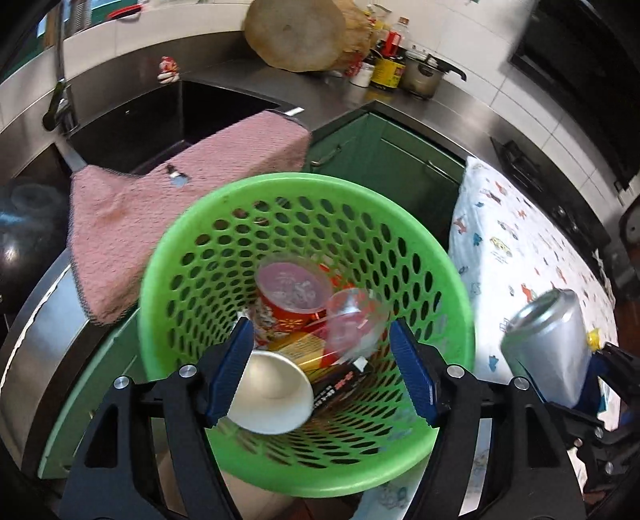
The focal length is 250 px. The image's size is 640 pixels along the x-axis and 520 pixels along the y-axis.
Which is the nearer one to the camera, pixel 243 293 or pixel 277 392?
pixel 277 392

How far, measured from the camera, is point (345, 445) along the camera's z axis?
15.3 centimetres

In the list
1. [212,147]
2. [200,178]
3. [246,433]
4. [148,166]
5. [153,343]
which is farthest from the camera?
[148,166]

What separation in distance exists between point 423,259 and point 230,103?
0.49m

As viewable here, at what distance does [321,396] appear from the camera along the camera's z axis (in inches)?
9.51

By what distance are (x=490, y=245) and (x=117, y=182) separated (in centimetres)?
49.1

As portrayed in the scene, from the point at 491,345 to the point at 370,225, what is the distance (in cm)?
18.3

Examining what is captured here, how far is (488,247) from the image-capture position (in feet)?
0.92

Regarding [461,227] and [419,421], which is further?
[461,227]

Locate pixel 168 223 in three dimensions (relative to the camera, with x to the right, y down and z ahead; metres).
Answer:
(-0.144, -0.033, 0.197)

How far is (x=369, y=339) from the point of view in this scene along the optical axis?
0.26 metres

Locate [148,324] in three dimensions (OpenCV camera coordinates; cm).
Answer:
(-11.0, 4.2, 12.3)

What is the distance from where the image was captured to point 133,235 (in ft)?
0.58

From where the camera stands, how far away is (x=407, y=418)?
15.8cm

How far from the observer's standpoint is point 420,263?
240mm

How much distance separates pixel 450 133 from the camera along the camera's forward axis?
0.60 metres

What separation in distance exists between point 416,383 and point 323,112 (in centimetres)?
47.8

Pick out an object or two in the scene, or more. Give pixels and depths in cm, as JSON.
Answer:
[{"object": "white paper cup", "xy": [272, 393], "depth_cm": 15.9}, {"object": "green perforated wastebasket", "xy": [451, 275], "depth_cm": 21.2}]
